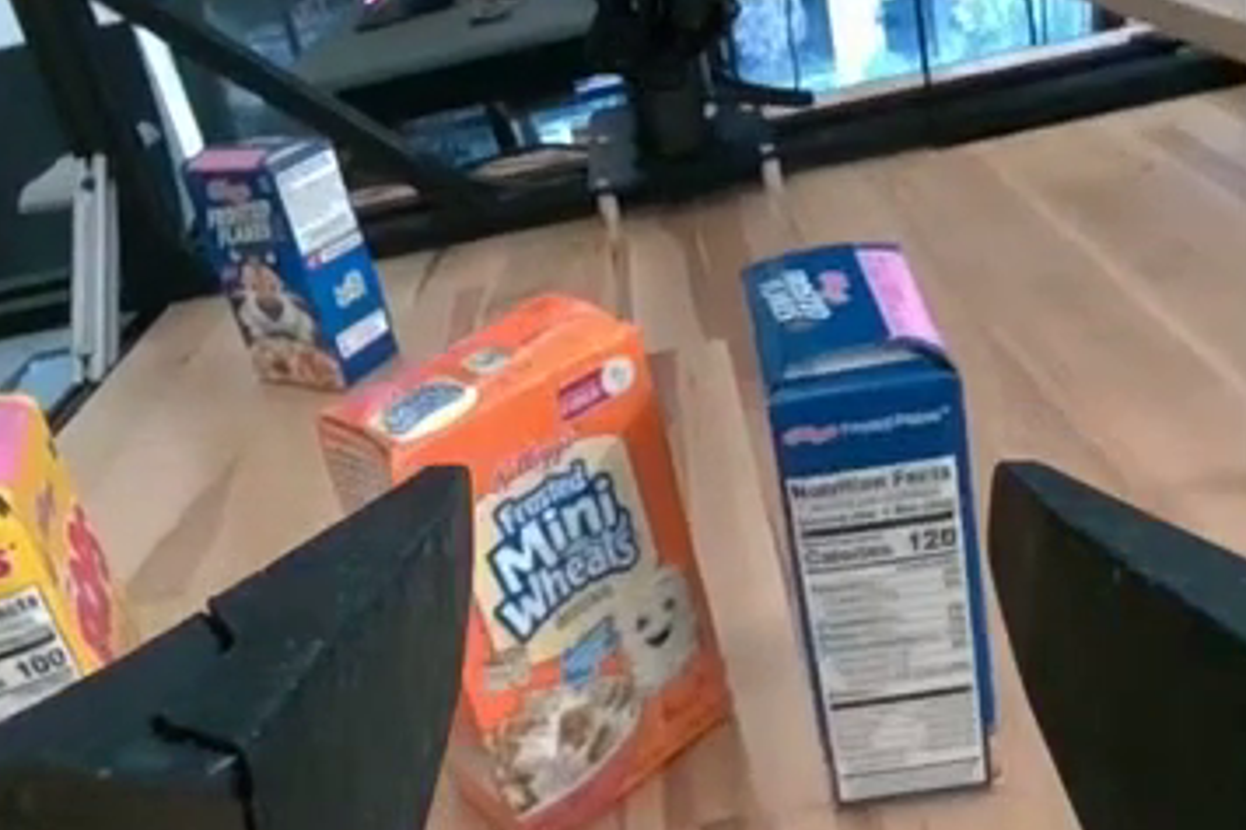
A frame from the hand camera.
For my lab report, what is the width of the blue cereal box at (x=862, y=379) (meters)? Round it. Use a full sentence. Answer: The true width of the blue cereal box at (x=862, y=379) is 0.04 meters.
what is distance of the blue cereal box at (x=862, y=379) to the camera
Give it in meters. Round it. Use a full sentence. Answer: From where the picture was taken, the blue cereal box at (x=862, y=379) is about 0.24 meters away.
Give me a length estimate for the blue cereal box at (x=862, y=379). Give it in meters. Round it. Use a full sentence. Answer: The span of the blue cereal box at (x=862, y=379) along its longest direction is 0.14 meters.
